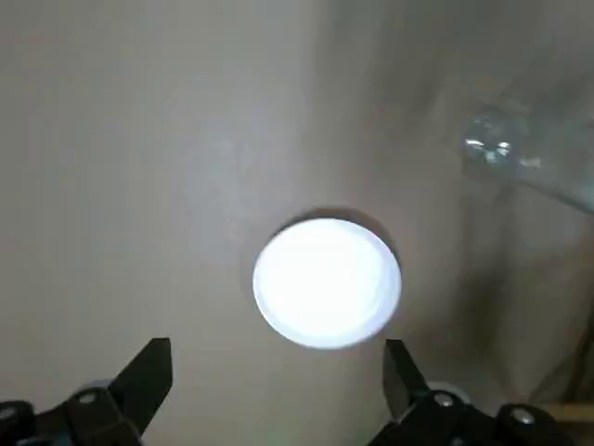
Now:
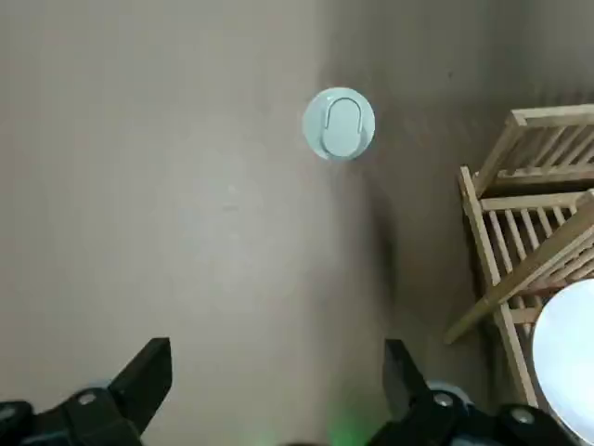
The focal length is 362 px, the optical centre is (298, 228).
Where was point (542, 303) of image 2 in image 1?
out of view
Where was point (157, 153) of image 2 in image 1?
[272, 120]
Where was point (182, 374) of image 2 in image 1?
[212, 378]
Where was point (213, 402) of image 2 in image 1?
[238, 415]
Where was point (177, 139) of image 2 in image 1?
[303, 110]
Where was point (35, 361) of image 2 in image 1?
[43, 324]
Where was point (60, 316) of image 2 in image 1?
[88, 281]
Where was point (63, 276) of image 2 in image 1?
[105, 236]
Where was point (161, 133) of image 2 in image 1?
[285, 96]
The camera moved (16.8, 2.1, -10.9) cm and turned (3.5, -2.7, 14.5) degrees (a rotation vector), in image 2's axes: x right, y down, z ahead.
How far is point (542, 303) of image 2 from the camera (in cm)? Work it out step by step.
Same point in image 1: out of view, so can't triangulate
Depth by eye ≈ 45.3 cm
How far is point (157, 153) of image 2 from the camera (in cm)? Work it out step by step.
Same point in image 1: (272, 120)
Lens distortion: small
With the camera's turn undone = (272, 120) rotated by (-3.5, 2.7, -14.5) degrees = (266, 151)
Parallax in x = 266 − 157 = 109 px
Pixels from centre = 266 − 298 = -32 px
Depth = (focal length × move right − pixels from centre × move ahead) ÷ parallax = (362 × 16.8 − (-32) × (-10.9)) ÷ 109 = (6081.6 − 348.8) ÷ 109 = 5732.8 ÷ 109 = 52.6 cm
